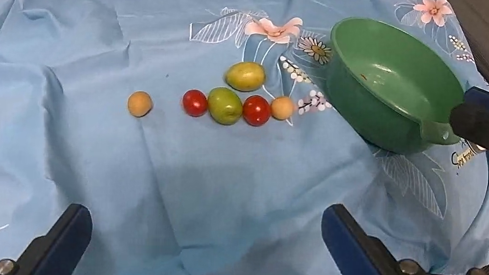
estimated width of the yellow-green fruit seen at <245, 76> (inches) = 2
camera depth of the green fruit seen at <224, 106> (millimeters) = 282
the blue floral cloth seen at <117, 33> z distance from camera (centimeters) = 35
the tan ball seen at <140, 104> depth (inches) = 11
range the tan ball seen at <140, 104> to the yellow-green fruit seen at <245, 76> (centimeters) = 12
